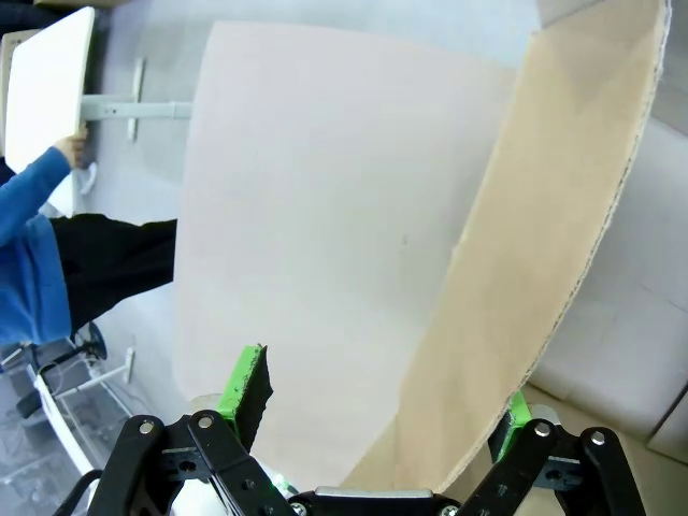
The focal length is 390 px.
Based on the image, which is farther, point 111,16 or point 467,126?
point 111,16

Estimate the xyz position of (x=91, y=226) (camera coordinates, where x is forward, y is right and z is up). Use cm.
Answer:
(86.1, -65.4, 9.7)

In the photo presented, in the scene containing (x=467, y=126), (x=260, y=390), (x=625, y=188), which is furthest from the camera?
(x=467, y=126)

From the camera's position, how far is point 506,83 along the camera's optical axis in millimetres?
267

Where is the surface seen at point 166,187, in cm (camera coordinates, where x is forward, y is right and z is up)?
(171.6, -85.7, 36.6)

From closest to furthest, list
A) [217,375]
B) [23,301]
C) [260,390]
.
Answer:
[260,390] → [217,375] → [23,301]

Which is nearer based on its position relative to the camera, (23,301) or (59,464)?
(23,301)

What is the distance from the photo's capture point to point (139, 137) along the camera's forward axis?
1.757m

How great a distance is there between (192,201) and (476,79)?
1.236ft

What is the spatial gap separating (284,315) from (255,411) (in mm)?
329

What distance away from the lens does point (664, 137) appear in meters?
0.210

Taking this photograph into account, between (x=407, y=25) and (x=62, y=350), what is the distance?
3.542 meters

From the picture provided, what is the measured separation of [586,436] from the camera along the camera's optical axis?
8.4 cm

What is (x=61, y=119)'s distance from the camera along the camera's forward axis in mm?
815

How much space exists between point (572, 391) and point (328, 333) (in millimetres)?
256

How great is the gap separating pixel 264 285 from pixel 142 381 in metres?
2.569

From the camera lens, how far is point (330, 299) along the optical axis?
15.97 inches

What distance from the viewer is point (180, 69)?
4.795 feet

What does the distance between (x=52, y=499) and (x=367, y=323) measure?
366.6 cm

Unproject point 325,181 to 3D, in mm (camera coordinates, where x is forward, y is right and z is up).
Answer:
(375, -19, 81)

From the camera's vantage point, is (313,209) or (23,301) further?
(23,301)

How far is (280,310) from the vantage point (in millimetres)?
447

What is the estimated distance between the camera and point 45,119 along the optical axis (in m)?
0.878
